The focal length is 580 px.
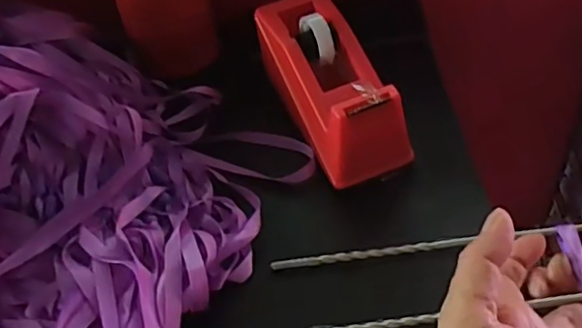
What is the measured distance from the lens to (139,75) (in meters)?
0.486

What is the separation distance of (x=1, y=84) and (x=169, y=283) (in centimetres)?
18.8

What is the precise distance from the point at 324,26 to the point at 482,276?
22.5 cm

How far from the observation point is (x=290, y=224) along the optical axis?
0.418 meters

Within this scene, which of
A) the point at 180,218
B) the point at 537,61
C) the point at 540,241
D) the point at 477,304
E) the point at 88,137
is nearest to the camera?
the point at 477,304

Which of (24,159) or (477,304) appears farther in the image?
(24,159)

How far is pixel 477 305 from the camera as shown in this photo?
0.235m

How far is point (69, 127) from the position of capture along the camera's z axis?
0.418 meters

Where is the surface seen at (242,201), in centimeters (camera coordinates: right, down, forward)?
(-3.3, 2.6, 39.6)

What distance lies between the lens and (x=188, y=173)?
1.409 feet

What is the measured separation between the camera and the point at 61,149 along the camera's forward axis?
16.57 inches

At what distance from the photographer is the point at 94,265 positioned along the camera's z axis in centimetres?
35.0

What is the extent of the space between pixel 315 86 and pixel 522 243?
0.558 feet

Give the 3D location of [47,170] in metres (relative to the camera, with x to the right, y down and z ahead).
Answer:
(-0.167, 0.005, 0.408)

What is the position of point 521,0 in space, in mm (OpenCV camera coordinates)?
(225, -159, 556)

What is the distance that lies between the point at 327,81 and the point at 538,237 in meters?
0.173

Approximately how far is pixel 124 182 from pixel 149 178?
0.017 meters

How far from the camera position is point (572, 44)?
60.2 cm

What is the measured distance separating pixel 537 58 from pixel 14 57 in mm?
482

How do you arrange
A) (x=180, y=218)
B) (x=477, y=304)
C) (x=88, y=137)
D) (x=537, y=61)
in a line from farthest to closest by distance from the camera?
(x=537, y=61), (x=88, y=137), (x=180, y=218), (x=477, y=304)

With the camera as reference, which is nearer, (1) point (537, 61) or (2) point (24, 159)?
(2) point (24, 159)

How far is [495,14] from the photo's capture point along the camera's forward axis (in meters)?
0.577

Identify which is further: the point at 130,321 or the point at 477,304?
the point at 130,321
